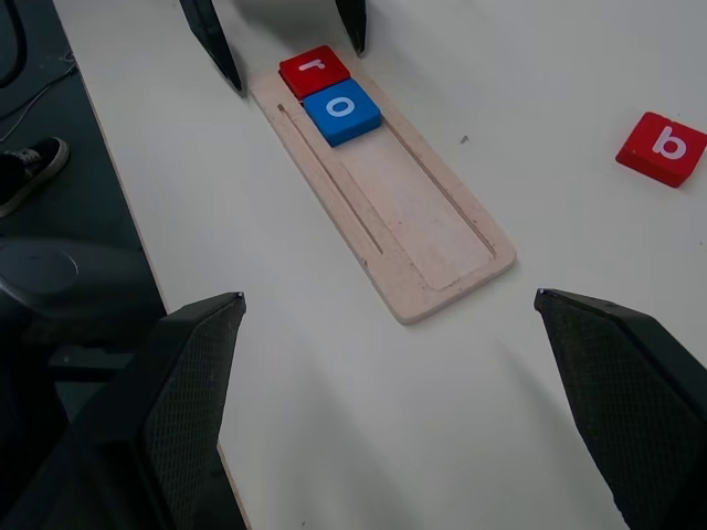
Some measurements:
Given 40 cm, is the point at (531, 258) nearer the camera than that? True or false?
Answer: true
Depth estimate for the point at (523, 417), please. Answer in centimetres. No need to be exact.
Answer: about 16 cm
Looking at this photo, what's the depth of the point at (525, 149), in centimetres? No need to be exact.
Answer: about 21 cm
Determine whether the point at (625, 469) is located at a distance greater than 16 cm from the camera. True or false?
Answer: false
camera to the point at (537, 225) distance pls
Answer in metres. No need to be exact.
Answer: about 0.19 m
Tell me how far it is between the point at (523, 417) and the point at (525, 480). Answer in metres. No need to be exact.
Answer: about 0.02 m
